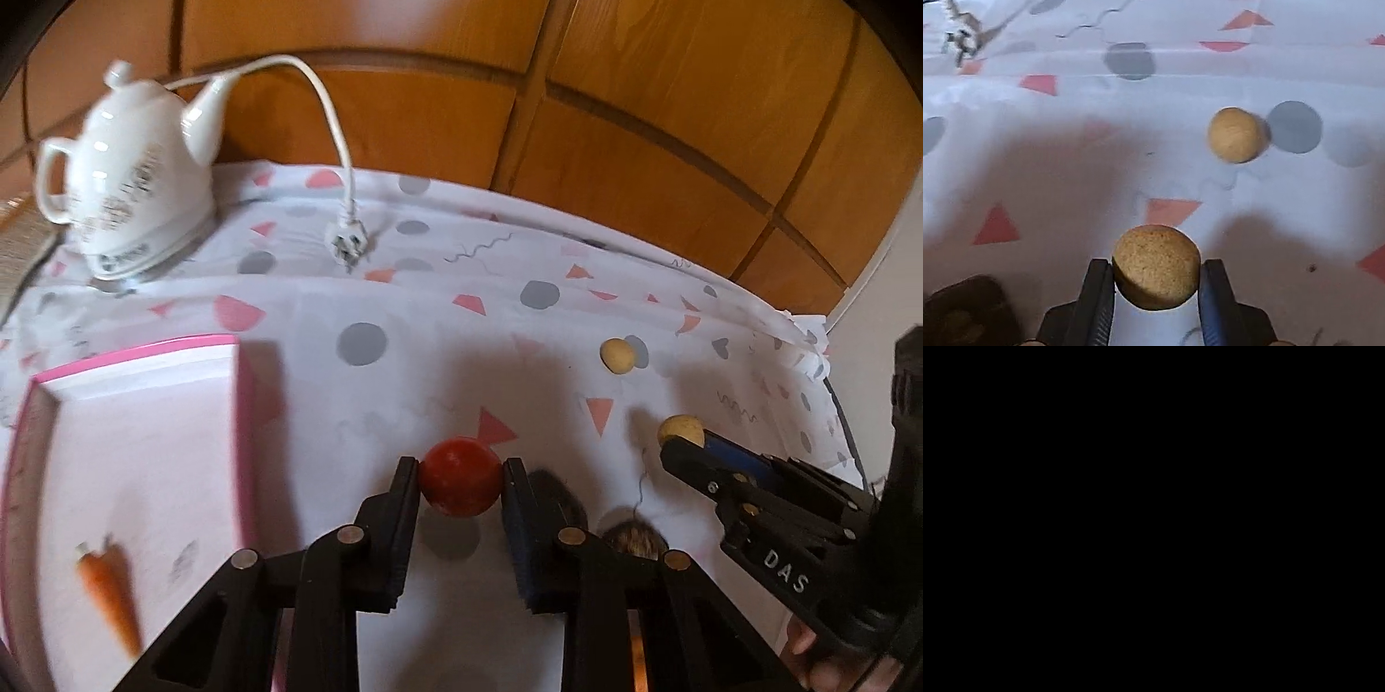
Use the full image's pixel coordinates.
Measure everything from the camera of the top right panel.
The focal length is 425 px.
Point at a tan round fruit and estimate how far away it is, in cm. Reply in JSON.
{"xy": [1156, 265], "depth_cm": 11.5}
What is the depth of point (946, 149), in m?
0.233
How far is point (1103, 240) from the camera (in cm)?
19.0
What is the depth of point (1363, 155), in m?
0.199
